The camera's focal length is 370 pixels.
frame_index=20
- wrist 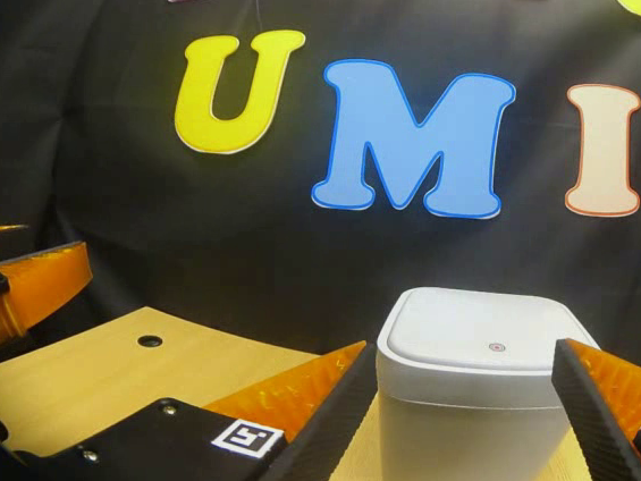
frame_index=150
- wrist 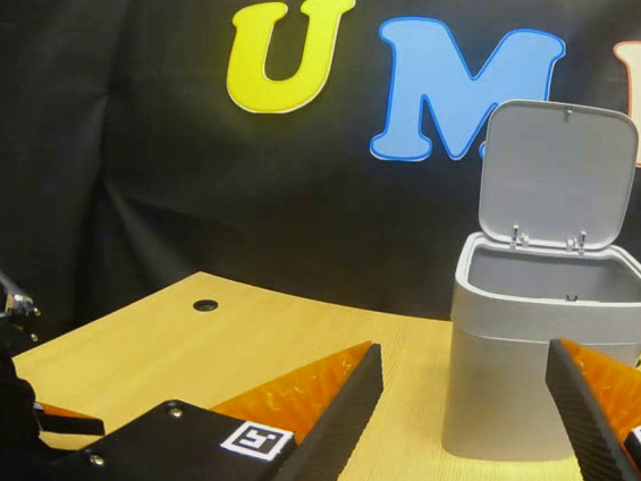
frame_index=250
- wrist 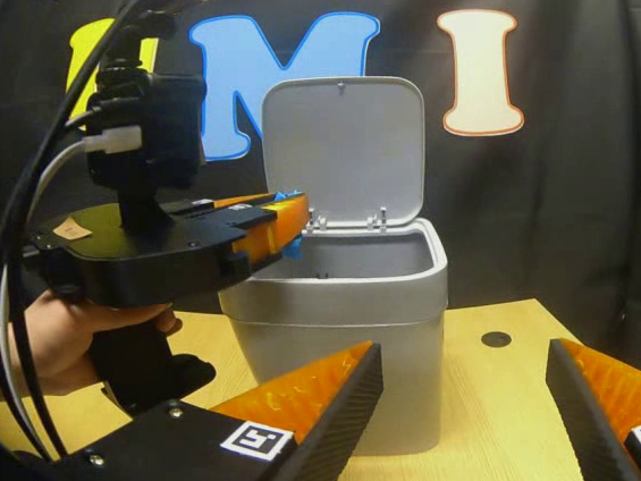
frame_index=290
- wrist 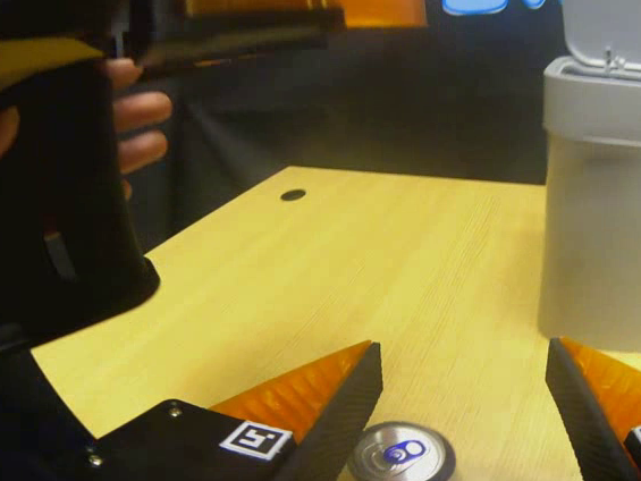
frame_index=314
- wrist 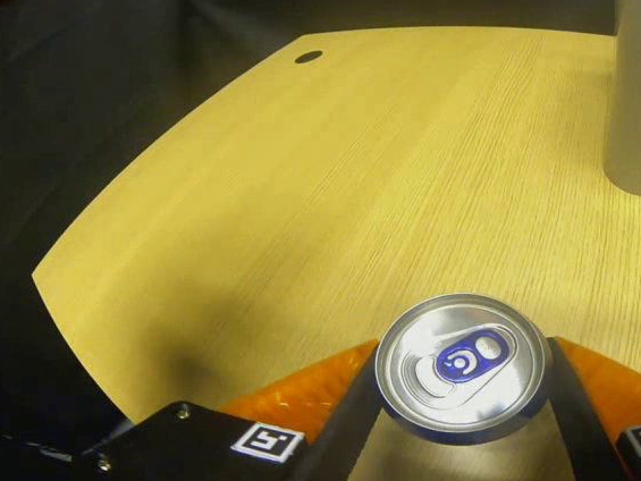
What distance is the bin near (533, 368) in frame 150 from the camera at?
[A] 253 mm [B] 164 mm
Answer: [A]
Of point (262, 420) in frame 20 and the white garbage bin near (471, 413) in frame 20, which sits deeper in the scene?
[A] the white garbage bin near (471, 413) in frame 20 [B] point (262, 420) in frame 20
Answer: [A]
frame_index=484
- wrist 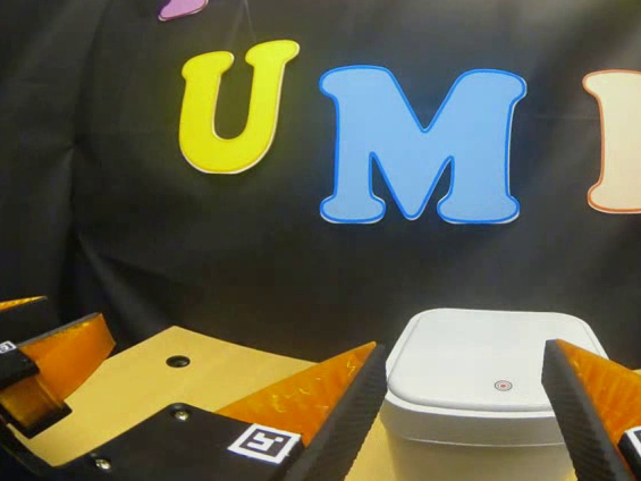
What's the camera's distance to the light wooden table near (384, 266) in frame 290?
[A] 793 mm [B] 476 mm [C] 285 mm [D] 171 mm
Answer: [B]
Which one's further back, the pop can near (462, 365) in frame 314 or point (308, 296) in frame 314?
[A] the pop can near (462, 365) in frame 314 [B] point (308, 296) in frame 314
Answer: [B]
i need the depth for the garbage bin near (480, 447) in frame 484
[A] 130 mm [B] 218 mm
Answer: [B]
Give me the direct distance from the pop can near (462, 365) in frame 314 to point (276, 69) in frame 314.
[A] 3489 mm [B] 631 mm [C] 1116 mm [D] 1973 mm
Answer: [B]
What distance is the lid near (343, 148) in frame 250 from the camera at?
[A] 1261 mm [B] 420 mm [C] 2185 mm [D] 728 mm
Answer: [B]
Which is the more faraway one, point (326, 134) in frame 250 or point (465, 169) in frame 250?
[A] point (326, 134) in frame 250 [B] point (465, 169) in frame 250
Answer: [B]
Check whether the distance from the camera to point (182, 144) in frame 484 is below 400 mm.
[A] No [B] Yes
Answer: [A]
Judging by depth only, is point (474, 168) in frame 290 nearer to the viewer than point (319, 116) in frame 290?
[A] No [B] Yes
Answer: [B]
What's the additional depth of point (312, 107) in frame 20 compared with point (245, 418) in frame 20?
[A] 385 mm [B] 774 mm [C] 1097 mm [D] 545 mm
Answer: [D]
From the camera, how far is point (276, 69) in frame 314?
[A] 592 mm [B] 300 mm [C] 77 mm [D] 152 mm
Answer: [A]
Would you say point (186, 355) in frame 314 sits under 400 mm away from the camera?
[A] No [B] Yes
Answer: [B]
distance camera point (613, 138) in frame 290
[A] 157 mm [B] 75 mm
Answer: [A]
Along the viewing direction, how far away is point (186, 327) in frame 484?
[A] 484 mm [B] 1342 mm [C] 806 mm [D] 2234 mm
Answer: [C]
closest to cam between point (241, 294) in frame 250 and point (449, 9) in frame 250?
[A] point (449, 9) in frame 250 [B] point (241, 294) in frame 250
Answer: [B]
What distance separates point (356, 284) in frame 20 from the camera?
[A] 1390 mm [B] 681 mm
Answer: [B]
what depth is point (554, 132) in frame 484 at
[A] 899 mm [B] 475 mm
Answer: [B]
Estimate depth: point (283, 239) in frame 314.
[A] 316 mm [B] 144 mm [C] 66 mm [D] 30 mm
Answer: [A]
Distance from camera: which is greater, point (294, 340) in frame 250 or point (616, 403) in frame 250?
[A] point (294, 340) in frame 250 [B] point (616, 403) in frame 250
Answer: [A]
